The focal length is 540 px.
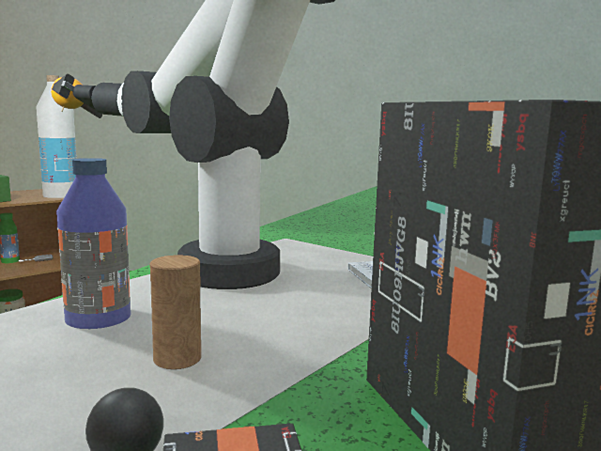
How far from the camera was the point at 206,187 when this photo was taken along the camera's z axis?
63.2 cm

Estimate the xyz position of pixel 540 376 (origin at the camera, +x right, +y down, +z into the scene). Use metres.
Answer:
(0.116, 0.073, 0.259)

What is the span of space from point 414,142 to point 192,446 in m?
0.220

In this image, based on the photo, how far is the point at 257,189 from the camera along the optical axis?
650 mm

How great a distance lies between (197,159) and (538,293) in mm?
439

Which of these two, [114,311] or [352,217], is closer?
[114,311]

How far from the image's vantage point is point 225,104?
1.911ft

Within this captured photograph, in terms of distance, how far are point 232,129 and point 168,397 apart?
309 millimetres

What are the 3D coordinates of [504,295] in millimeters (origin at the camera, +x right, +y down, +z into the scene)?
(100, 34, 262)

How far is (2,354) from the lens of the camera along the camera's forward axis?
0.448 meters

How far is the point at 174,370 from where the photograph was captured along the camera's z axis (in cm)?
42.8

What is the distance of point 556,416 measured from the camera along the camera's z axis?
0.268 m

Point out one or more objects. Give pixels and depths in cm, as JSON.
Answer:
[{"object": "cylinder", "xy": [176, 311], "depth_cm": 41.9}, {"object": "bottle", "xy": [93, 249], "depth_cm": 48.9}, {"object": "ball", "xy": [125, 422], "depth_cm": 29.5}]

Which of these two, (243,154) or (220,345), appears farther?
(243,154)

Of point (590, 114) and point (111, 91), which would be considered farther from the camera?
point (111, 91)

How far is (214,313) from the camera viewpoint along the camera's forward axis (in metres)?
0.551

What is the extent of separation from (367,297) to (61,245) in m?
0.325

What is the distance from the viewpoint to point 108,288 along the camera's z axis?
0.503 m
